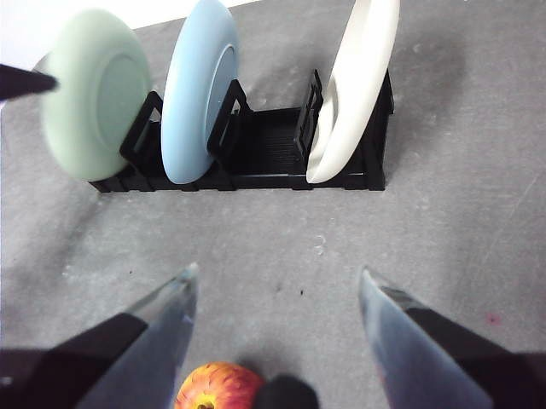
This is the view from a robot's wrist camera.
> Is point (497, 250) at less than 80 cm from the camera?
yes
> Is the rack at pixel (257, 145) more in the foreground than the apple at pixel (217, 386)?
no
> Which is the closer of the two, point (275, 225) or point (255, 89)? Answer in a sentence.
Between point (275, 225) and point (255, 89), the one more in the foreground is point (275, 225).
